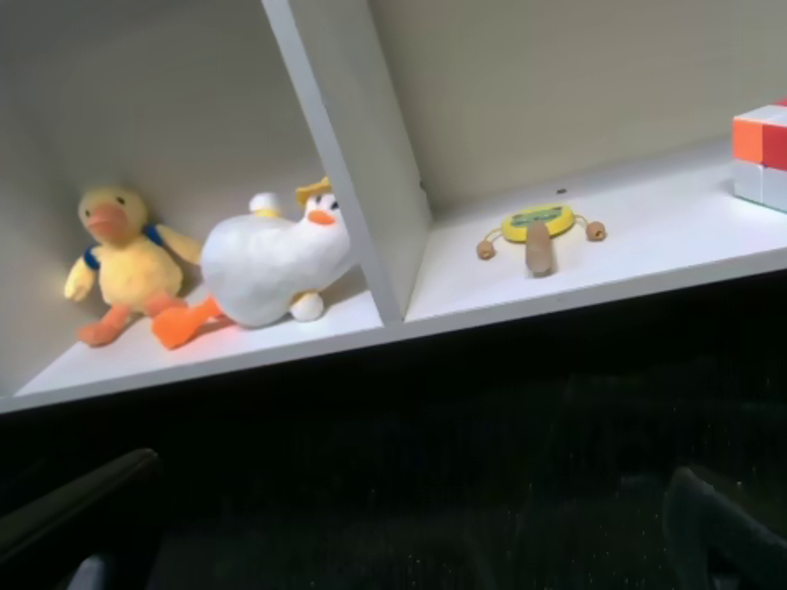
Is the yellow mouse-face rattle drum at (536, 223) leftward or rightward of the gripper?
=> Right, judging by the image.
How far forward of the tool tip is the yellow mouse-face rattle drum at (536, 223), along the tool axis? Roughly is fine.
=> I'd say 27 centimeters.
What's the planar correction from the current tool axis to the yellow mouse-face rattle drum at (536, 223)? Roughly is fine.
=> Go 7 centimeters to the right and 5 centimeters down.
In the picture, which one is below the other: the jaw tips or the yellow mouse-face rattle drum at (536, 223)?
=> In the picture, the jaw tips are below the yellow mouse-face rattle drum at (536, 223).
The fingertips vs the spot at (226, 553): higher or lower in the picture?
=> The fingertips are higher in the picture.
